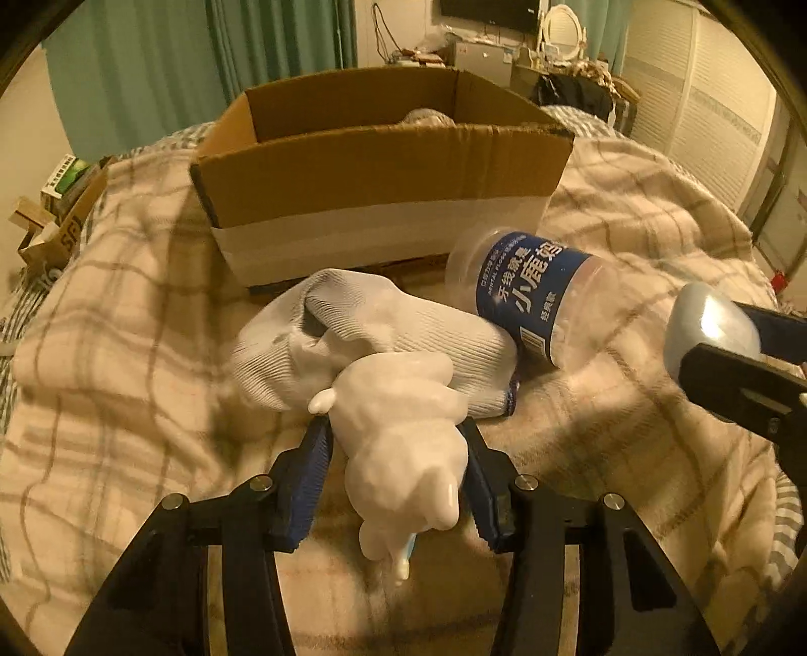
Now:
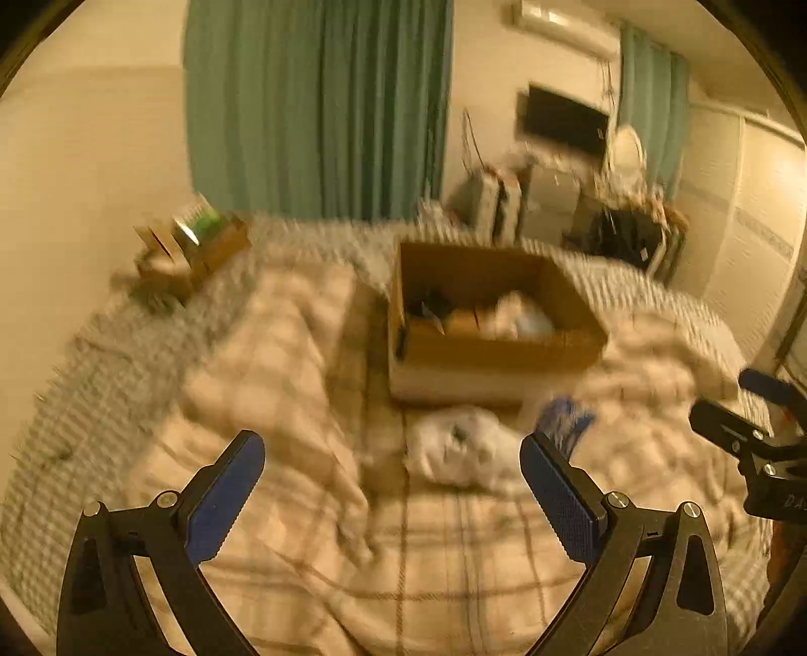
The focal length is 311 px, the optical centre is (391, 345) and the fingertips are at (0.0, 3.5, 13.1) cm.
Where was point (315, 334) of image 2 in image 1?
[152, 241]
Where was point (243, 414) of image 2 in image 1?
[49, 374]
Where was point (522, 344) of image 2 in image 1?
[412, 134]
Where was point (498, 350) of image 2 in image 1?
[373, 155]
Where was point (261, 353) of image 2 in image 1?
[72, 287]
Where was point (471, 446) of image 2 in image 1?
[336, 340]
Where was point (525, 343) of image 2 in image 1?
[418, 131]
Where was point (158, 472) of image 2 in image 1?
[2, 478]
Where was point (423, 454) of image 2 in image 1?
[249, 371]
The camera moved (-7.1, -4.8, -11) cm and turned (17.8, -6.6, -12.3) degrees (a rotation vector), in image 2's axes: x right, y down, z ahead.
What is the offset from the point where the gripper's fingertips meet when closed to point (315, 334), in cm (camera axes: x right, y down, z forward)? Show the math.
Match in image 1: (152, 241)
Lens distortion: too large to triangulate
Estimated depth ≈ 33.2 cm
Right of the camera = (x - centre x) · depth / focal length = (315 - 391) · 33.2 / 311 = -8.1 cm
Down from the camera = (y - centre y) · depth / focal length = (334 - 345) · 33.2 / 311 = -1.2 cm
From the fingertips = (right, down, depth) - fingertips = (-8.1, -1.2, 33.2) - (0.0, 3.5, 13.1) = (-8.1, -4.7, 20.1) cm
If I closed now, would that point be between the fingertips? no
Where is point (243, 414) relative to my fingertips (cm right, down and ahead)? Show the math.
Match in image 1: (49, 374)
Lens distortion: too large to triangulate
Estimated depth ≈ 22.3 cm
Right of the camera ≈ -11.7 cm
Down from the camera ≈ 5.5 cm
From the fingertips = (right, down, depth) - fingertips = (-11.7, 5.5, 22.3) - (0.0, 3.5, 13.1) = (-11.7, 2.0, 9.2) cm
If I closed now, would that point be between the fingertips? no
